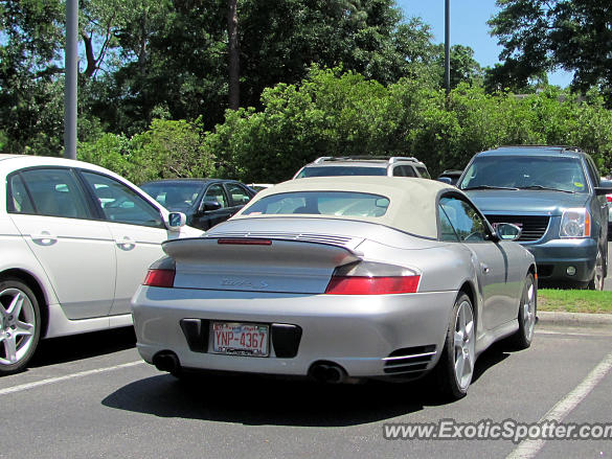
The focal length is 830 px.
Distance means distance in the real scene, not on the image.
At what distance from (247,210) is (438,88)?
36643 millimetres

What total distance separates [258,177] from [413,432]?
22416mm

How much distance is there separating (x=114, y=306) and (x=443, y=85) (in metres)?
44.9

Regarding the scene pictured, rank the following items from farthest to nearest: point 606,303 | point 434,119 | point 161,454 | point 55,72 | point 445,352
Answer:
point 55,72, point 434,119, point 606,303, point 445,352, point 161,454

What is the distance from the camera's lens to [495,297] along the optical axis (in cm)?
643

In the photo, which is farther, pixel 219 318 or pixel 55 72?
pixel 55 72

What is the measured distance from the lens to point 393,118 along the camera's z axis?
2398cm

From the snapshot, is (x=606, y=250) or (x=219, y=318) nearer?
(x=219, y=318)

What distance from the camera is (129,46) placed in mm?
47724

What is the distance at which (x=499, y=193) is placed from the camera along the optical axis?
36.4 feet

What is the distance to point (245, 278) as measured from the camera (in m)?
5.06

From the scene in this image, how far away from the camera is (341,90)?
24.8 meters

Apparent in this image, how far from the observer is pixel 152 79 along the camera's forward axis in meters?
42.9

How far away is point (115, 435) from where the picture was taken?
15.3 ft

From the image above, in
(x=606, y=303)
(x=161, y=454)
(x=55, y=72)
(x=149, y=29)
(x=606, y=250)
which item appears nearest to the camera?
(x=161, y=454)

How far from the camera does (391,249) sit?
5.19 metres

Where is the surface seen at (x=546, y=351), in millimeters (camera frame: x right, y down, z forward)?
(2141, 1089, 7364)

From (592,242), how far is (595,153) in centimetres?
1486

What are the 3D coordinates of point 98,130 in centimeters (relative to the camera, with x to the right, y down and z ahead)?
(-1053, -505, 4194)

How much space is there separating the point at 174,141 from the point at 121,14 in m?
19.7

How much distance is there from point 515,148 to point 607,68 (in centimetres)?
2691

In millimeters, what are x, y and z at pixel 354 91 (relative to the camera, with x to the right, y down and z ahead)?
(1451, -4165, 24931)

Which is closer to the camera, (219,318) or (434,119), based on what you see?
(219,318)
